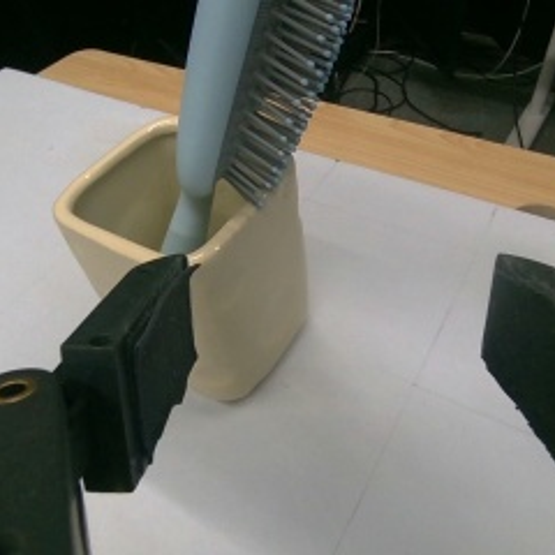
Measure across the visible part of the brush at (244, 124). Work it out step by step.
Real size ≈ 3.9 cm
Edges: (181, 115), (302, 133)
Size in pixels = √((302 − 181)² + (133 − 115)²) = 122 px
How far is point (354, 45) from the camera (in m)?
1.78
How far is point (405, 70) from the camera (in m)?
1.78
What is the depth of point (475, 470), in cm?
22.4
